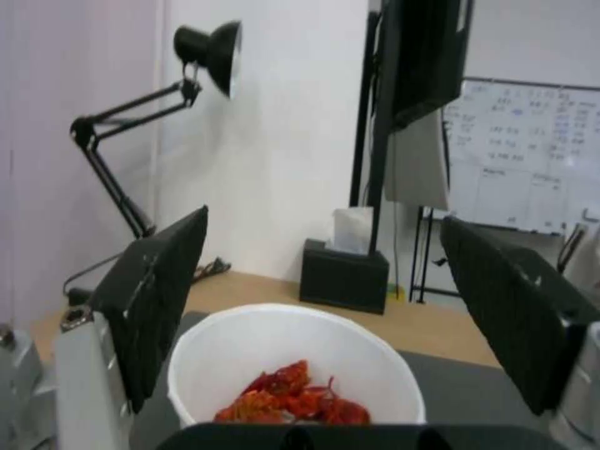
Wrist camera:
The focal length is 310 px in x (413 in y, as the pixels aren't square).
From the lens, the bowl @ [294, 356] is about 0.39m away.
Measured in 3D, the distance from the bowl @ [294, 356] to the point at [168, 259] is 0.33m.
From the lens, the point at [107, 102] is about 0.82m away.
